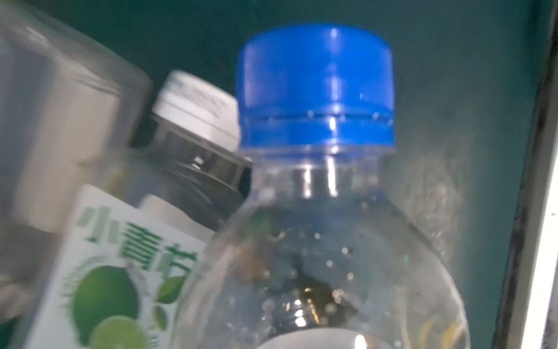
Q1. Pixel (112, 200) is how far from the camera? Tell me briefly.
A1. Maybe 10.9 cm.

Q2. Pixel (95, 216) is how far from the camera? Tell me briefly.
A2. Maybe 10.9 cm.

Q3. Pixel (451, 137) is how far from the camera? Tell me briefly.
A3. Maybe 13.2 cm.

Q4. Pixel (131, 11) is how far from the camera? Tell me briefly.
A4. Maybe 15.7 cm.

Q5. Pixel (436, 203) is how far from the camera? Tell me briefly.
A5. Maybe 13.2 cm.

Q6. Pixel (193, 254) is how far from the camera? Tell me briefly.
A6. Maybe 10.4 cm.

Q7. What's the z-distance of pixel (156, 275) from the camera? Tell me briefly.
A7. Looks like 10.5 cm.

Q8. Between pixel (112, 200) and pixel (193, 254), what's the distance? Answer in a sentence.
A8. I'd say 3.1 cm.

